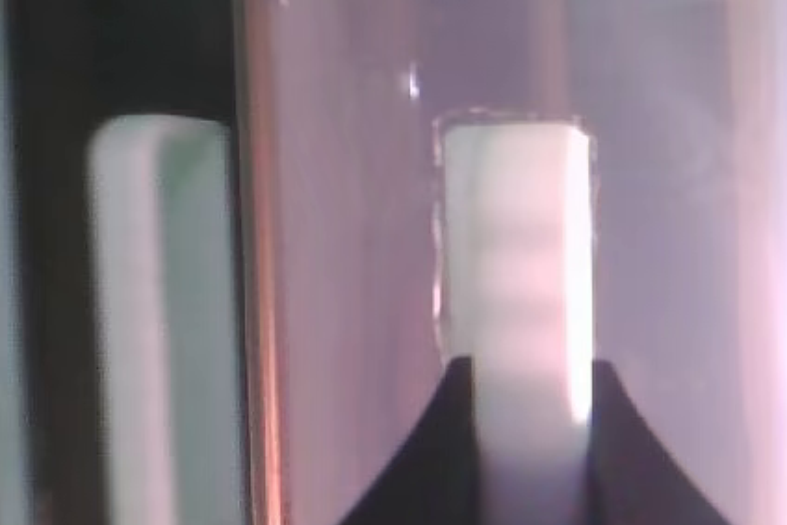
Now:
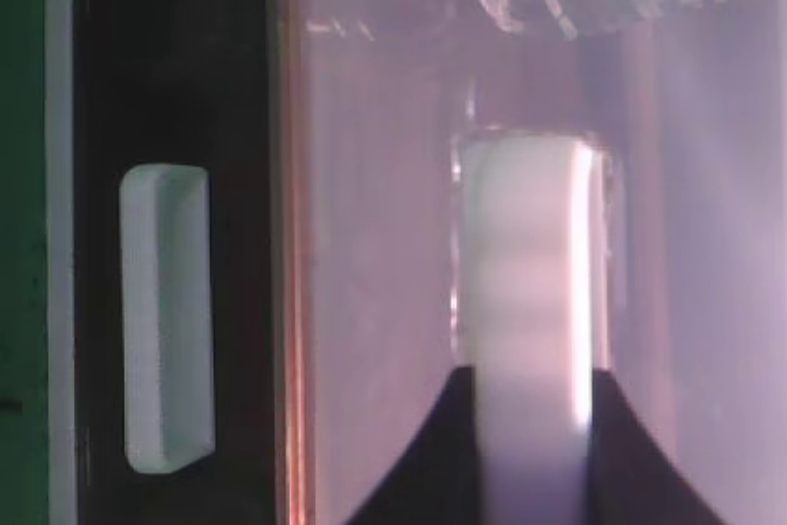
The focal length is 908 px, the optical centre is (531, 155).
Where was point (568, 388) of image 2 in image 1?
moved
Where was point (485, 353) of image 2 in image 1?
moved
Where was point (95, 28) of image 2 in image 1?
out of view
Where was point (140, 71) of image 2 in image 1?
out of view
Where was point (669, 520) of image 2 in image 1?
on the gripper
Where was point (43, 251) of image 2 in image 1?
out of view
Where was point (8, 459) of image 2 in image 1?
out of view
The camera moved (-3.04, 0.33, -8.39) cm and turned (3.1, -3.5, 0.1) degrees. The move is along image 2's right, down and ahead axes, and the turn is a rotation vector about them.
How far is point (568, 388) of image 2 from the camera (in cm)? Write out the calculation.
Match in image 1: it moved, so can't triangulate
Depth by eye ≈ 9.8 cm
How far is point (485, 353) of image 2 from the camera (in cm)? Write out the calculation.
Match in image 1: it moved, so can't triangulate
Depth by eye ≈ 9.9 cm
